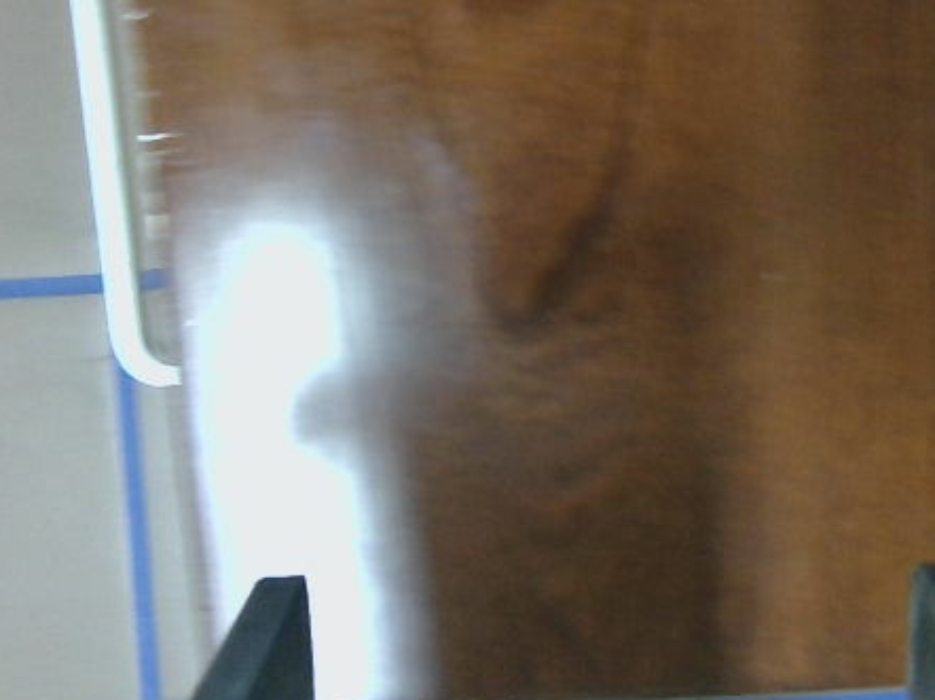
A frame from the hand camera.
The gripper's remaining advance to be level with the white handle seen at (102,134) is eighteen centimetres.
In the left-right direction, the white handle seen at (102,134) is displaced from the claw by sixteen centimetres left.
